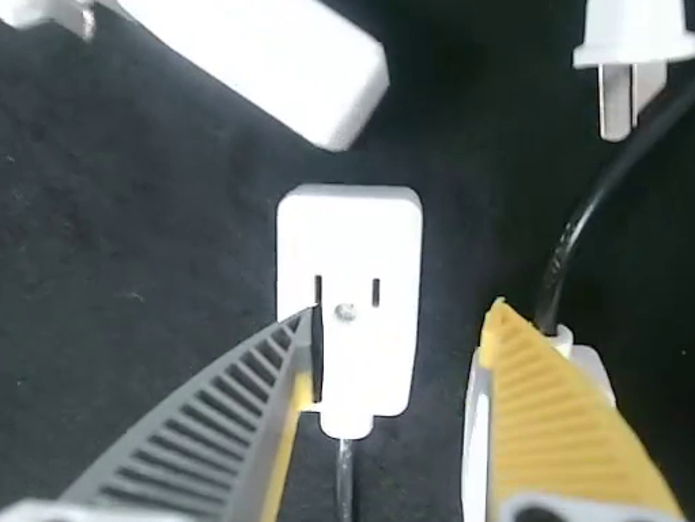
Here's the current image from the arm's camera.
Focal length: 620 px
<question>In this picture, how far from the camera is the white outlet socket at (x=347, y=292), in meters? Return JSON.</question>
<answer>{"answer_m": 0.133}</answer>
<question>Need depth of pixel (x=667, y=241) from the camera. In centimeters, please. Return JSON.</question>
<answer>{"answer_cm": 14.0}</answer>
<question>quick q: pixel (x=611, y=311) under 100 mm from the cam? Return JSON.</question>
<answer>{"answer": false}</answer>
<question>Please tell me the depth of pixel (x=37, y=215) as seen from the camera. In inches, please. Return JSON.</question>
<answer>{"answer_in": 6.0}</answer>
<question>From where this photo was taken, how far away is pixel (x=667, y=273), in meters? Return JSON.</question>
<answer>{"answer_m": 0.142}</answer>
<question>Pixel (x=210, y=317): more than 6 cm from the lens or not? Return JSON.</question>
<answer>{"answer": true}</answer>
